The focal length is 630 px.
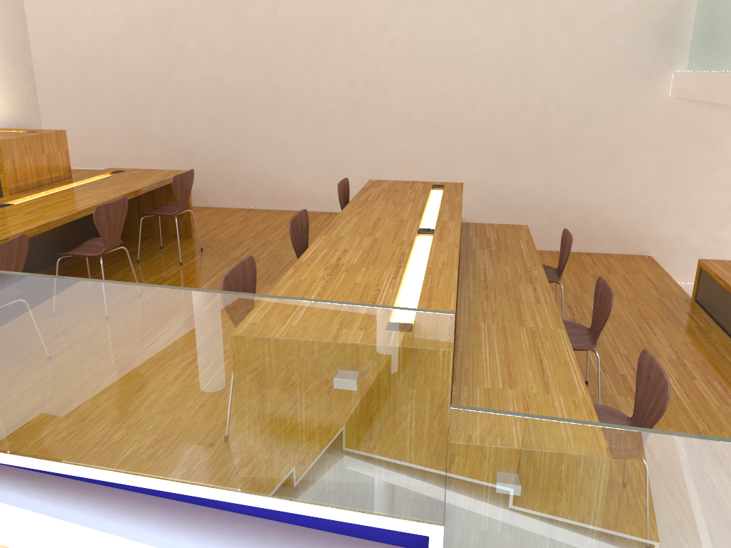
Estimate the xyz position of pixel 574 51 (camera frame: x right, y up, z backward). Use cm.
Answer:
(196, 209, -593)

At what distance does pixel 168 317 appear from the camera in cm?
215

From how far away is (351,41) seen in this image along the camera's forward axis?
20.4 ft

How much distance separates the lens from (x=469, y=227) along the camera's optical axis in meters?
4.93

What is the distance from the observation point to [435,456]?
208cm

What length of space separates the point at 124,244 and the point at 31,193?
108cm

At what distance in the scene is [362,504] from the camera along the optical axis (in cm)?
220

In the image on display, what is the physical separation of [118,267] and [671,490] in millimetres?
4155

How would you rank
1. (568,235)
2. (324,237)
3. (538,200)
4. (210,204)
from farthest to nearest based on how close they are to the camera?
1. (210,204)
2. (538,200)
3. (568,235)
4. (324,237)

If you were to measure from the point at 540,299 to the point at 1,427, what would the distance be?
2.60m

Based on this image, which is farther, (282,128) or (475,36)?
(282,128)

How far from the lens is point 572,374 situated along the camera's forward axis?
2584 mm

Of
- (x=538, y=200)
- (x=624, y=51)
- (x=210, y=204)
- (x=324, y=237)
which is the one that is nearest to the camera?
(x=324, y=237)

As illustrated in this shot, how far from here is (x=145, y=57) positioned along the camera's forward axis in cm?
658

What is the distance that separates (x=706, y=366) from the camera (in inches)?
158

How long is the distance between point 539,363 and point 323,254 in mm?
1139

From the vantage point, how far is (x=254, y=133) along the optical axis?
6.65 m

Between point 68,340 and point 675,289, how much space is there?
16.0ft

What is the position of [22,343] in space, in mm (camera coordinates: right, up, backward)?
(-1268, -257, -2340)

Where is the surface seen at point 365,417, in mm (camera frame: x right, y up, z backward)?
(1, -475, -2093)

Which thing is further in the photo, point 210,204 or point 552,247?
point 210,204

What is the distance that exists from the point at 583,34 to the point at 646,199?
170cm
